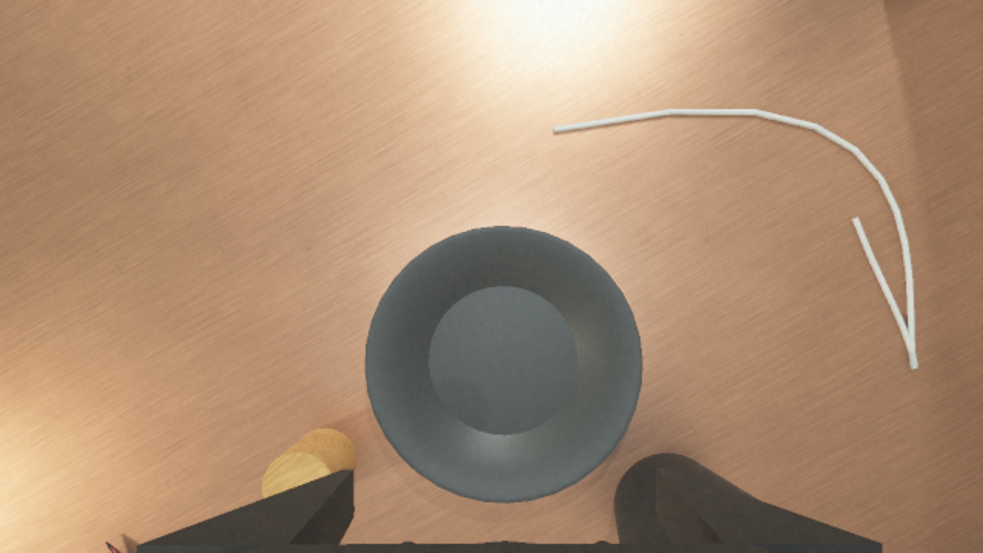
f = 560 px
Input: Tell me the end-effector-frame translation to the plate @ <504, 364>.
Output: 1 millimeter right, 5 millimeters up and 169 millimeters forward
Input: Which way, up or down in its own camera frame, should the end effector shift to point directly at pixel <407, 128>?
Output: Up
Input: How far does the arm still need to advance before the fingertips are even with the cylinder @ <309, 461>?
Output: 129 millimeters
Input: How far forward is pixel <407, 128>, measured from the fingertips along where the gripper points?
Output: 173 millimeters
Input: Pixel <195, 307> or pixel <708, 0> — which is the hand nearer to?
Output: Pixel <195, 307>
